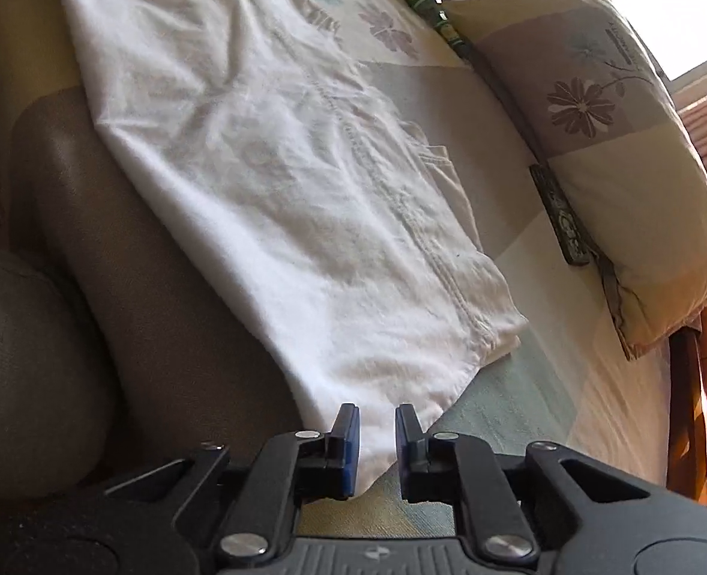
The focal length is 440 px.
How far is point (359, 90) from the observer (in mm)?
364

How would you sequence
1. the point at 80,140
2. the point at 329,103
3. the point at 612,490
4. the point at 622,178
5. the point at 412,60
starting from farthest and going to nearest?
the point at 622,178 → the point at 412,60 → the point at 329,103 → the point at 80,140 → the point at 612,490

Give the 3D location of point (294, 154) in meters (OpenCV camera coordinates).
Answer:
(-0.038, -0.086, 0.278)

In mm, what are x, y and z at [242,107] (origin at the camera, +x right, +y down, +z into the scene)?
(-72, -116, 268)

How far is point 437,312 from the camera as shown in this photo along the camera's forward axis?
0.30 m

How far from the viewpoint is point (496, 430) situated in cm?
30.3

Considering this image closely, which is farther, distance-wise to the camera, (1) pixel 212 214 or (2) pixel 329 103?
(2) pixel 329 103

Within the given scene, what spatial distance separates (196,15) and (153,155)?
0.14 meters

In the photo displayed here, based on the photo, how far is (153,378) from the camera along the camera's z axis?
185 mm

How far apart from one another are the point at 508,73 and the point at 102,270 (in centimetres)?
67.2

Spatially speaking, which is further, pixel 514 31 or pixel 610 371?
pixel 514 31

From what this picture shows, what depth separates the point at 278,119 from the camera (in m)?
0.28

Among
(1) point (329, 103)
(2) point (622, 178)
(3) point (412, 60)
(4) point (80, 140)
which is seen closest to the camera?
(4) point (80, 140)

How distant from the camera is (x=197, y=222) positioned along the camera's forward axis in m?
0.21

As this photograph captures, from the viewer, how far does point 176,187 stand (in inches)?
8.26

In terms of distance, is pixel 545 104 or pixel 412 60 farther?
pixel 545 104

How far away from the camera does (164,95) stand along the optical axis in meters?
0.24

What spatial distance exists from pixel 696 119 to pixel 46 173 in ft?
8.63

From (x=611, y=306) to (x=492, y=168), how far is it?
30.5 centimetres

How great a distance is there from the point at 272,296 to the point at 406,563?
0.17m

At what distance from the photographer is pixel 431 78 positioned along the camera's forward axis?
1.709 feet

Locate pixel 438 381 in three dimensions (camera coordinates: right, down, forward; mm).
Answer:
(52, 57, 268)
